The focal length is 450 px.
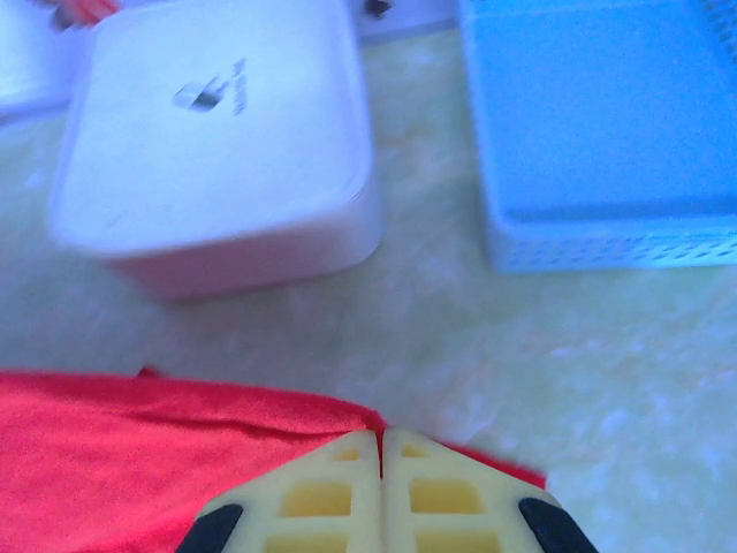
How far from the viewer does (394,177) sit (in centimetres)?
40.3

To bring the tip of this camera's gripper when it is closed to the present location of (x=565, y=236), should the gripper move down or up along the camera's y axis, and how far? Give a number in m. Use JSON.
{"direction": "up", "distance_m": 0.061}

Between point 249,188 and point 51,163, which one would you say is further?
point 51,163

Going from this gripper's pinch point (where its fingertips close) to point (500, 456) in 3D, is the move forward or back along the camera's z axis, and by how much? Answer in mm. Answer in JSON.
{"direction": "forward", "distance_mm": 204}

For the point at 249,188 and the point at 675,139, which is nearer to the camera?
the point at 249,188

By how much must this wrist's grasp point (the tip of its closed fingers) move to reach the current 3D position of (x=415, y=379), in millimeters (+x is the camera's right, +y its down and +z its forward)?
(30, 38, 231)

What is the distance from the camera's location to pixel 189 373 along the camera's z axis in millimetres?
343

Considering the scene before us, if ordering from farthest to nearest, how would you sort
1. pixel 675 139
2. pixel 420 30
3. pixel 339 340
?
pixel 420 30
pixel 675 139
pixel 339 340

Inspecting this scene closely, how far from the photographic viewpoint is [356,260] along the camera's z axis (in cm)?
36.0

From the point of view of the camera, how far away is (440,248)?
0.368 m

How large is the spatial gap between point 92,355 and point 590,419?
1.241ft

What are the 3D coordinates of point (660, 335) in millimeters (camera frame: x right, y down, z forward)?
(208, 42, 320)

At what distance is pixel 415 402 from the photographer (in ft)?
1.042

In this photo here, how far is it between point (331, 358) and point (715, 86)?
422mm

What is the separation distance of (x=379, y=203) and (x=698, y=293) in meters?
0.248

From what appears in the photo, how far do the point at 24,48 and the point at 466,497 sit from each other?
59.8cm

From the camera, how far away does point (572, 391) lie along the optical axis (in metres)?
0.310

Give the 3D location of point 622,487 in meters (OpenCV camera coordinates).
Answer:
(0.159, 0.134, 0.282)

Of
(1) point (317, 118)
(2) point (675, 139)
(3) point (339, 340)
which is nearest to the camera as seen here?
(1) point (317, 118)

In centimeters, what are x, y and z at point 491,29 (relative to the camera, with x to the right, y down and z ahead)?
(12.4, -25.8, 46.3)

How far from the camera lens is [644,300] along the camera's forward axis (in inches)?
13.10

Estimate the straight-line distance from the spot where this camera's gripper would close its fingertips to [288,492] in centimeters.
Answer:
2.8

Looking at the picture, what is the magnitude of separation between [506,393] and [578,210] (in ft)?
0.543

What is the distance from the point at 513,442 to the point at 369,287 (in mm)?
154

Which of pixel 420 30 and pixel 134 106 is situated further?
pixel 420 30

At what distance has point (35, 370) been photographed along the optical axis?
0.356 metres

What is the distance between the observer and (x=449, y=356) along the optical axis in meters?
0.329
